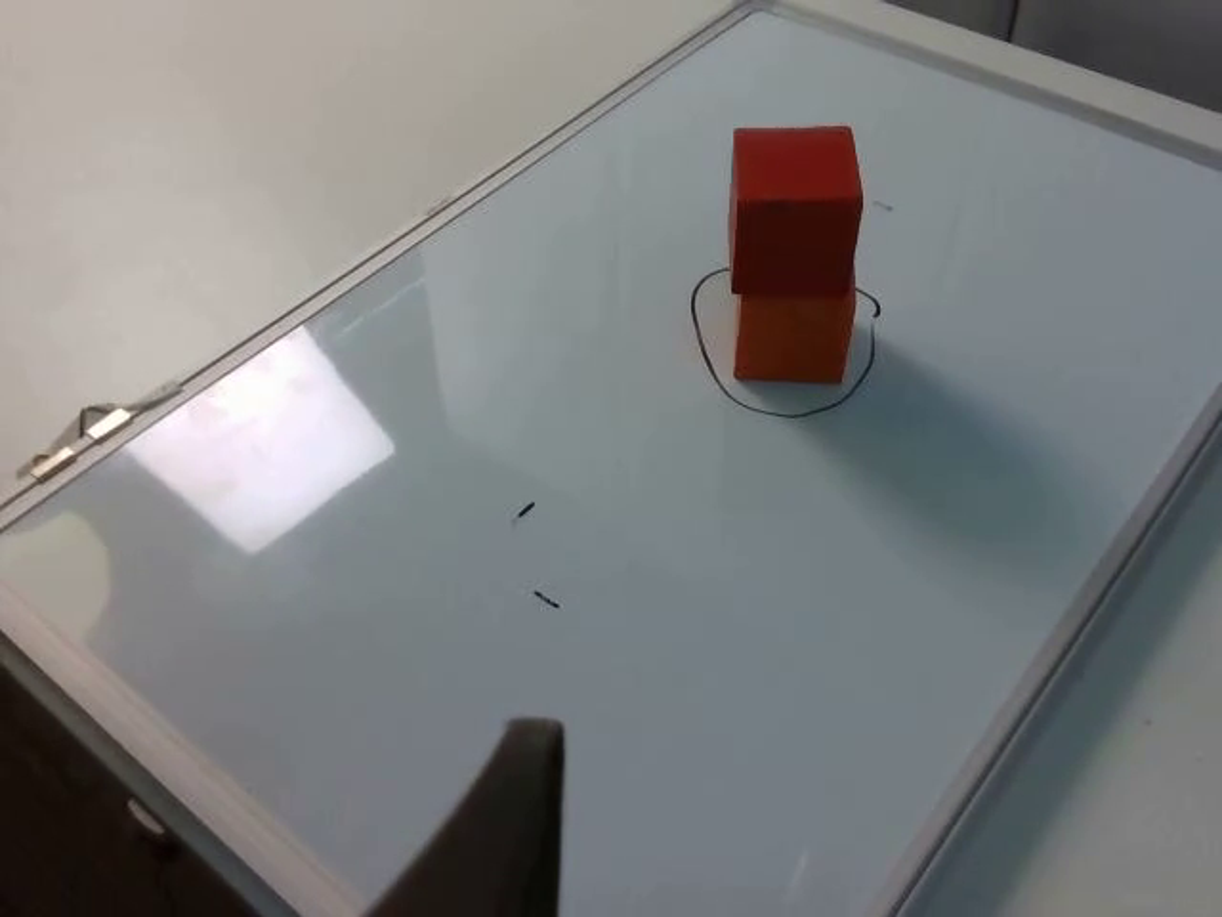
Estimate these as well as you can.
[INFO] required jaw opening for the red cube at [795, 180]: 51mm
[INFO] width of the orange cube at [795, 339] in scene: 47mm
